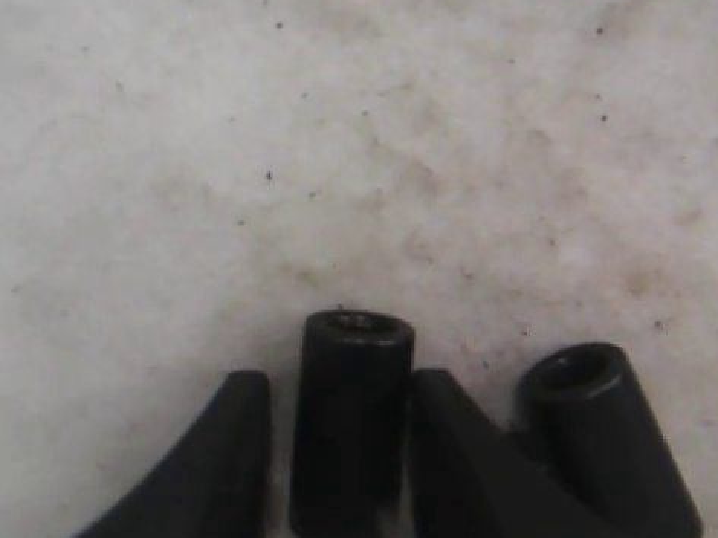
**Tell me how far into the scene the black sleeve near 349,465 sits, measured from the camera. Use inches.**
Roughly 4.4 in.

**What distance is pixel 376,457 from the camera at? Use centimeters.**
Roughly 11.2 cm.

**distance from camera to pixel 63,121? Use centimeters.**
Roughly 11.4 cm.

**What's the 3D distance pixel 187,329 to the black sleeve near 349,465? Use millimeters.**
Roughly 34 mm.

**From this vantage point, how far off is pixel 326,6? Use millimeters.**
Roughly 117 mm.

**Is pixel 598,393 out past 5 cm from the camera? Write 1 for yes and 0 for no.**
1

